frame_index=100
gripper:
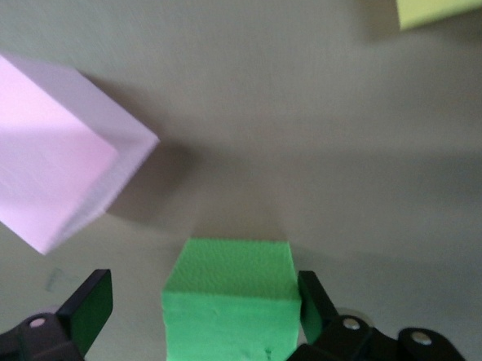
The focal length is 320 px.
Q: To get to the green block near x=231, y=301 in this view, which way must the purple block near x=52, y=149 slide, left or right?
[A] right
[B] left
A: A
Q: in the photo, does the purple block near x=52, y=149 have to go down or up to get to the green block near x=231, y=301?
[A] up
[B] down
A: B
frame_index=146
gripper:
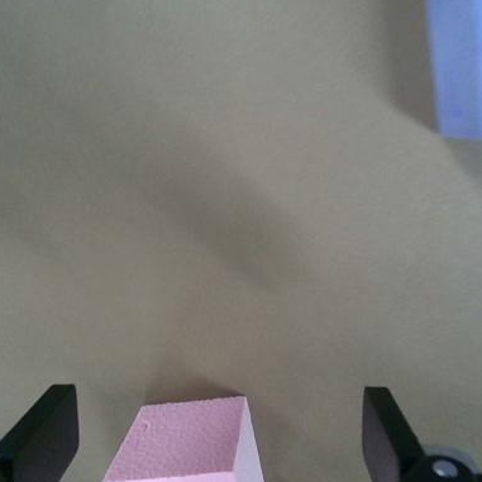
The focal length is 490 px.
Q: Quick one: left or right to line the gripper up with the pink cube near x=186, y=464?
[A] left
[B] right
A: A
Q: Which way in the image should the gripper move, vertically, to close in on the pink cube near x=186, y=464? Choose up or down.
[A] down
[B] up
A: A
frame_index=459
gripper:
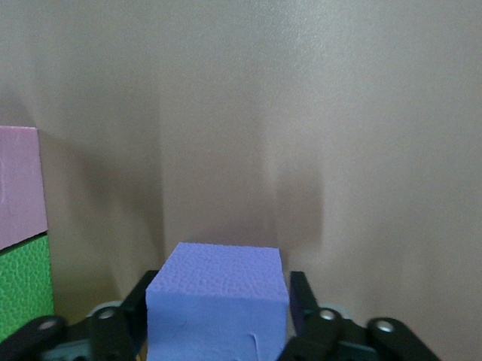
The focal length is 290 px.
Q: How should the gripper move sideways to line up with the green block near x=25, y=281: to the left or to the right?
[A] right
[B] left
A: B
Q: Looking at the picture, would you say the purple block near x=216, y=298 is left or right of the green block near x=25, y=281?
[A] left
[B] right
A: B
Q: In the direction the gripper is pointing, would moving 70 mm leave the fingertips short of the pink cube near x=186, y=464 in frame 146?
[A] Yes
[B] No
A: B
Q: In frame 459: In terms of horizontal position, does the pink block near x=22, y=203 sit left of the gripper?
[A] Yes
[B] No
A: A
